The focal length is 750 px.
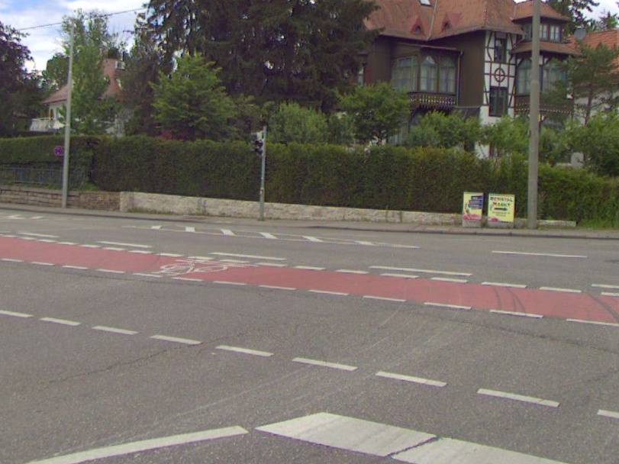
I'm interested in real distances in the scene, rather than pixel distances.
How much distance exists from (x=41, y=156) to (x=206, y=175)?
958cm

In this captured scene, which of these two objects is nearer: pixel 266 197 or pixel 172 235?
pixel 172 235

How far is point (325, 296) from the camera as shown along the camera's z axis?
28.2ft

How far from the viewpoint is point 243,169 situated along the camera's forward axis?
1186 inches

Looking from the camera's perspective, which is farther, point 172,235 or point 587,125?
point 587,125

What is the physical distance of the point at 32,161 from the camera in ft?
116

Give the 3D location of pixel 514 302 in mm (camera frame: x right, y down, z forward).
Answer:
(2169, 716, 8737)

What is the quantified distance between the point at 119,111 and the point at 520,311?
191 feet

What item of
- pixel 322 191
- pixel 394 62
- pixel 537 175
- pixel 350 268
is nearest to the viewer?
pixel 350 268

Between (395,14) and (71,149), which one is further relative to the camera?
(395,14)

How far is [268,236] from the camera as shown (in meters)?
16.1

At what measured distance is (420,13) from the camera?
58.0 metres

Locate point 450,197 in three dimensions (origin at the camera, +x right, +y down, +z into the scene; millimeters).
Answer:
(4834, -1228, 27524)

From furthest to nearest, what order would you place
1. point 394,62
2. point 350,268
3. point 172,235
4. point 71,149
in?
point 394,62 → point 71,149 → point 172,235 → point 350,268

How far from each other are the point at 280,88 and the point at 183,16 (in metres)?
18.8

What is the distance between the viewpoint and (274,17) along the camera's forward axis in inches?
1545

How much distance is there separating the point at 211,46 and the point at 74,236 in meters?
27.2

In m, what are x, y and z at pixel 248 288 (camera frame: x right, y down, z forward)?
(-0.73, 0.64, 8.93)

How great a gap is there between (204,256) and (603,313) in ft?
19.7

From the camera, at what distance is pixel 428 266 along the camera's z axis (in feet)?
37.8

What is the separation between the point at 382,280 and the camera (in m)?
10.0

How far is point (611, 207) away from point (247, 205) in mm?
12586

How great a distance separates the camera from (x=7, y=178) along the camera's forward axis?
120ft
